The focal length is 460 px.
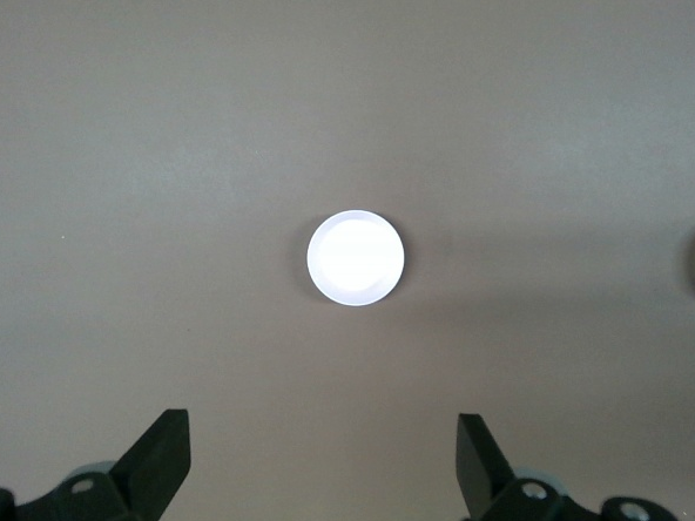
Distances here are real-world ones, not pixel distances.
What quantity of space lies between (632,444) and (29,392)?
2.781 ft

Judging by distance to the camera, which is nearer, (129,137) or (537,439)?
(129,137)

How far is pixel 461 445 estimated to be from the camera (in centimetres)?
14.0

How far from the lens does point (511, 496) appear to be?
10.2 cm

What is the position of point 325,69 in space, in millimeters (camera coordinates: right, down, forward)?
(-27, -241, 577)

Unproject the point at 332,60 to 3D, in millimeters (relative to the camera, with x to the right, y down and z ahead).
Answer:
(-18, -252, 576)

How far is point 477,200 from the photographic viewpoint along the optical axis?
0.594 metres

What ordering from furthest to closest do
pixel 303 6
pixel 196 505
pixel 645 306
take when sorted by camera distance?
pixel 196 505, pixel 645 306, pixel 303 6

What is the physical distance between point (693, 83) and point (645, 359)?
1.196ft

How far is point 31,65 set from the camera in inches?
22.85

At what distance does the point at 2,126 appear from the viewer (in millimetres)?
590

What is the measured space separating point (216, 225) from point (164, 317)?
0.475ft

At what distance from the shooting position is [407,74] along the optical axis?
1.891ft

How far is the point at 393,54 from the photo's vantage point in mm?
574

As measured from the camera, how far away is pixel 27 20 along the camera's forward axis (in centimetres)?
57.5

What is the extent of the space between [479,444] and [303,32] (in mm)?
567

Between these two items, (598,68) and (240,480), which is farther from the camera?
(240,480)

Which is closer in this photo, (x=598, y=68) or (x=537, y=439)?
(x=598, y=68)

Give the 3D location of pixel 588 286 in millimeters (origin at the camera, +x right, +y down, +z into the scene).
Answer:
(324, 36, 604)

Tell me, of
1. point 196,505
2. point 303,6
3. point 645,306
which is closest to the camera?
point 303,6

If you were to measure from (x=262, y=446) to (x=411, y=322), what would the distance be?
27.4 cm

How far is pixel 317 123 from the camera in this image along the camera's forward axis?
1.921ft

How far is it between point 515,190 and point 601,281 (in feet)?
0.558
